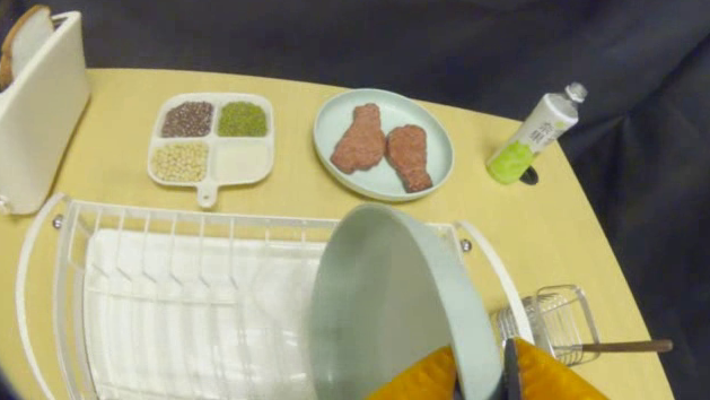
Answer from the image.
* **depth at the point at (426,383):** 10.9 cm
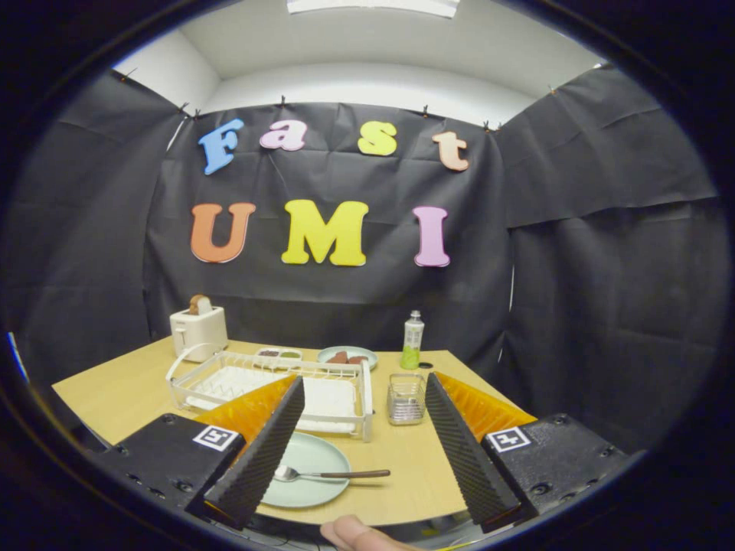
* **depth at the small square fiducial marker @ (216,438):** 5.3 cm
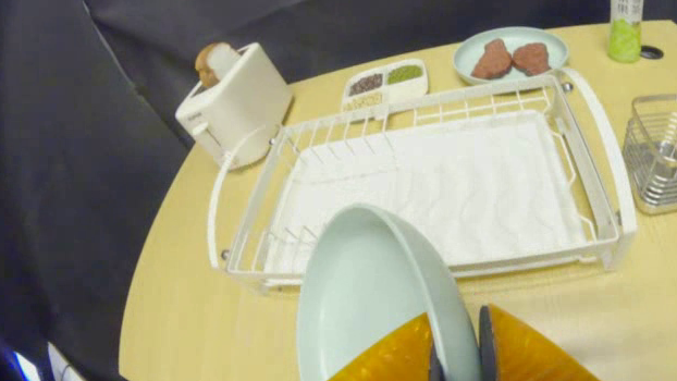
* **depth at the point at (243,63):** 58.3 cm
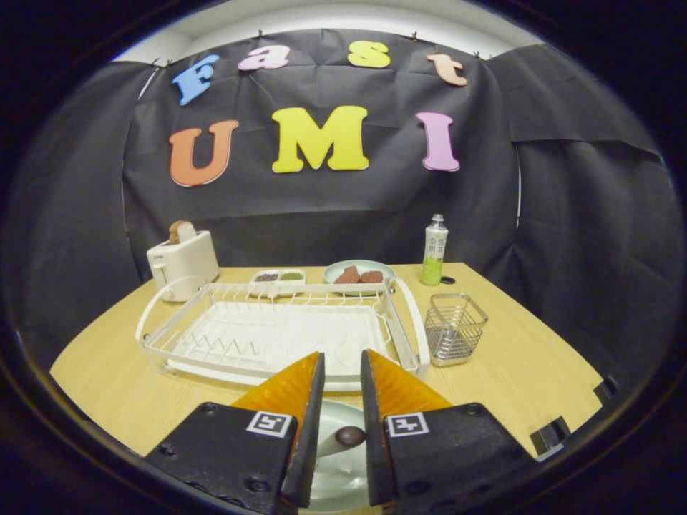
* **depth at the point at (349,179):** 78.5 cm
